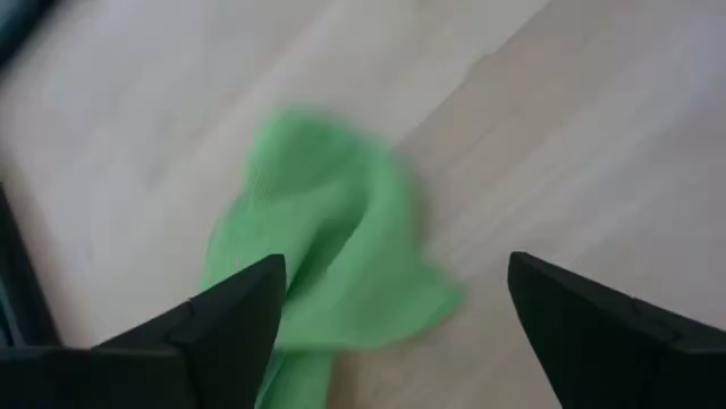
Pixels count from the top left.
Question: how far ahead along the gripper direction is the cloth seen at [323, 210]
Tell me briefly.
Answer: Roughly 0.056 m ahead of the tips.

Question: left or right of the jaws: the cloth
Tell me briefly.
Answer: left

